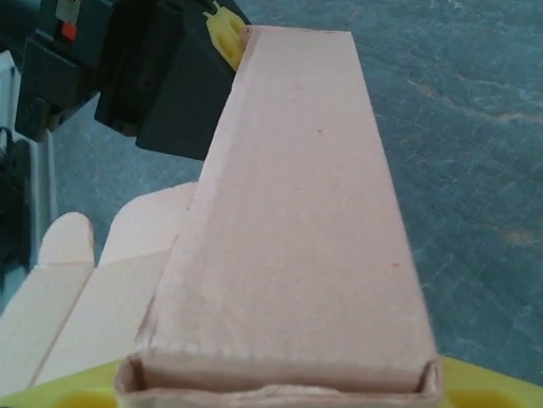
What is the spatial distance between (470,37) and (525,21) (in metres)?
0.051

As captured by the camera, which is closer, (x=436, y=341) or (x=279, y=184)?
(x=279, y=184)

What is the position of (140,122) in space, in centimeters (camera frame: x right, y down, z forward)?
(-5.6, -3.5, 17.9)

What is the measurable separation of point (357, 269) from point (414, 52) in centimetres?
40.9

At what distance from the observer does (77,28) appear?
13.0 centimetres

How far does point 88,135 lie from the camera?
1.697ft

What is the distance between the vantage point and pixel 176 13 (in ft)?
0.484

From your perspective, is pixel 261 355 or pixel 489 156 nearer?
pixel 261 355

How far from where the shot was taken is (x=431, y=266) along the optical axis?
11.67 inches

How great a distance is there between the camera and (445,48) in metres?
0.405

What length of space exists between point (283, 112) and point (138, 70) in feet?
0.283

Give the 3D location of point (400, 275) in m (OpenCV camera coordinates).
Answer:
(0.020, 0.011, 0.063)

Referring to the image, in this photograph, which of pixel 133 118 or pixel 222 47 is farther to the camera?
pixel 133 118

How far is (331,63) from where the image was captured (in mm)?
135

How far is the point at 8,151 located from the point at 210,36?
487 millimetres

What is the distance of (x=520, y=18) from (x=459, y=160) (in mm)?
180

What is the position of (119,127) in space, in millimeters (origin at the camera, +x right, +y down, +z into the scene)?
(-66, -33, 182)

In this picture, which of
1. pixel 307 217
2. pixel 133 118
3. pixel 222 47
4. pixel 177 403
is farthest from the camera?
pixel 133 118

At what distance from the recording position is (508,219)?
29.5cm

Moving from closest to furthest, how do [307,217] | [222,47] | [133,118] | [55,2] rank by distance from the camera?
1. [307,217]
2. [55,2]
3. [222,47]
4. [133,118]

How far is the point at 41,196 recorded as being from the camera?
0.481 meters

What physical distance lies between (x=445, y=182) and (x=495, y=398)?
0.927ft

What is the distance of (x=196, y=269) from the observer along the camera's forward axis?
62 millimetres
